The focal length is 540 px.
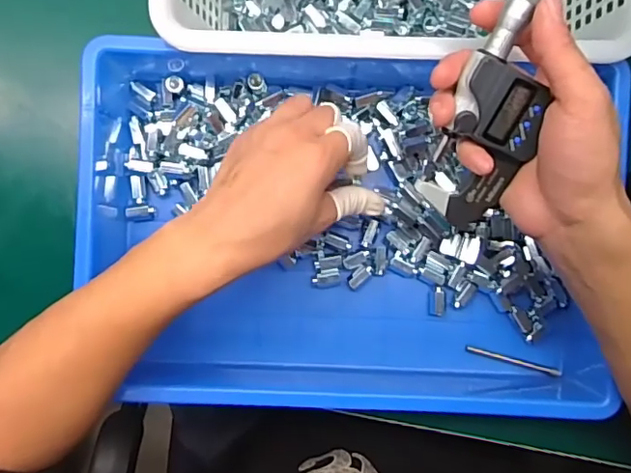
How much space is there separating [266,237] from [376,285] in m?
0.136

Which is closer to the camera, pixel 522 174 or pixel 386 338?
pixel 522 174

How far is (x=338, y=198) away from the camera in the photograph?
355 millimetres

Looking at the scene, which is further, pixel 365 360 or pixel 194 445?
pixel 194 445

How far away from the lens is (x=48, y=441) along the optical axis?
0.310 meters

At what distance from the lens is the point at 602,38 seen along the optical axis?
0.366 metres

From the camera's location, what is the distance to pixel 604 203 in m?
0.276

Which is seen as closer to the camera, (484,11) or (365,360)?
(484,11)

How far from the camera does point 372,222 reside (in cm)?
41.3

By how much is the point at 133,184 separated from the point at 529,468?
55.9cm

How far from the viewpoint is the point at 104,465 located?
0.562m

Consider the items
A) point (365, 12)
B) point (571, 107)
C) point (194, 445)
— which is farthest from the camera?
point (194, 445)

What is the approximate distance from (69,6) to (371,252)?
0.309 meters

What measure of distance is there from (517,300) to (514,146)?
0.520 ft

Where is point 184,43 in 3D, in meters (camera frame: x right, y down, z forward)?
(-0.085, -0.125, 0.353)

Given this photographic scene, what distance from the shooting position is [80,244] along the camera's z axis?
36.4 centimetres

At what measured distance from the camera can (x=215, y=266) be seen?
309 mm

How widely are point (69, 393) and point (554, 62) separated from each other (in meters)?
0.314

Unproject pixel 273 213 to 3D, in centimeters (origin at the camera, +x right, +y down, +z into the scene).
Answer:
(-2.4, -1.3, 31.3)

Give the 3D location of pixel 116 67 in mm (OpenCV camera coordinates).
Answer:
(-147, -125, 401)

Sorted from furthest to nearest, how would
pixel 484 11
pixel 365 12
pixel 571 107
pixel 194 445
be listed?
pixel 194 445
pixel 365 12
pixel 484 11
pixel 571 107

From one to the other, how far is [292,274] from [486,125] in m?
0.186

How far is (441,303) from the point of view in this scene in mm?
411
